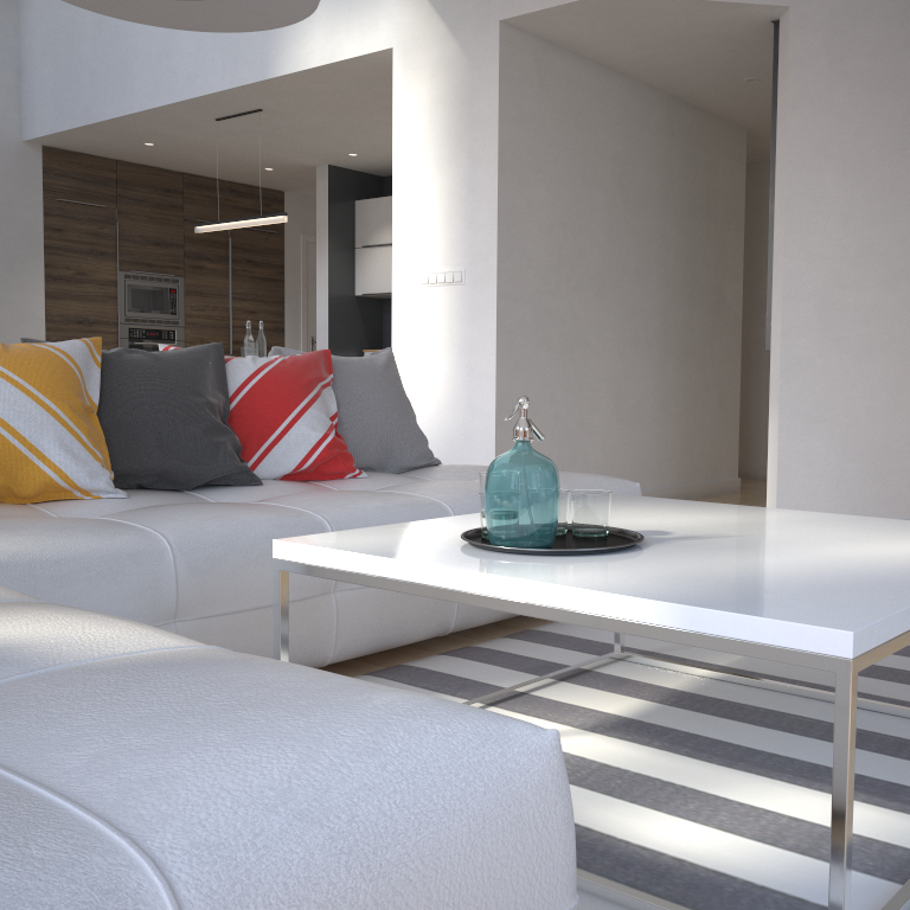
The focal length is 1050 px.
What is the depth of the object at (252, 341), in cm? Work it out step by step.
Edges: (261, 320), (261, 357)
Actual size ≈ 23.7 cm
Size in pixels = 357 - 320 = 37 px
Depth = focal length · actual size / size in pixels = 1050 · 23.7 / 37 = 672.6 cm
